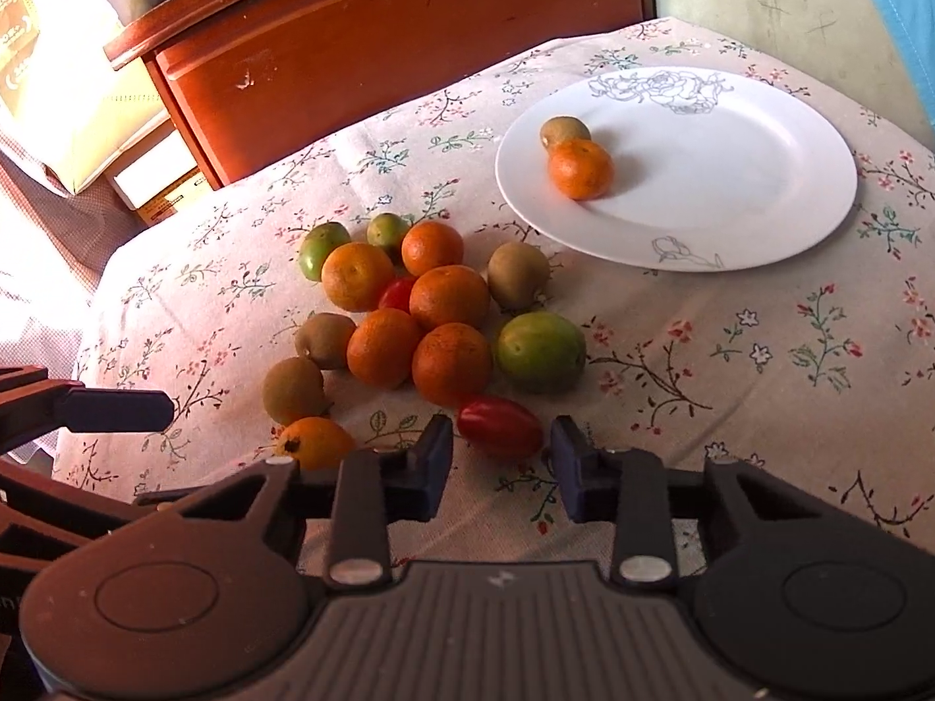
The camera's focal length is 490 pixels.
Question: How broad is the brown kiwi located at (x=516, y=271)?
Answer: 24 mm or so.

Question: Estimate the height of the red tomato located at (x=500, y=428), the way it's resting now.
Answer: It stands 16 mm high.

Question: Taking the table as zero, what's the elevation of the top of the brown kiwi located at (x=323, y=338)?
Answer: It reaches 20 mm.

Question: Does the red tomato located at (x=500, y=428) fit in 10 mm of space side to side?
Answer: no

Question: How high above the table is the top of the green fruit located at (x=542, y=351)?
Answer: It reaches 23 mm.

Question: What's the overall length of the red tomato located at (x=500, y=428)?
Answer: It's about 30 mm long.

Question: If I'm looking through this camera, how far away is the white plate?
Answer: About 239 mm.

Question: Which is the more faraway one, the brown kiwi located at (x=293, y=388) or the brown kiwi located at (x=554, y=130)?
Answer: That would be the brown kiwi located at (x=554, y=130).

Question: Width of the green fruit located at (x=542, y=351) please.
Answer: Something like 32 mm.

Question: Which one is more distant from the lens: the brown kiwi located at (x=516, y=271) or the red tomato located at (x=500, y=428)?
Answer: The brown kiwi sits farther back.

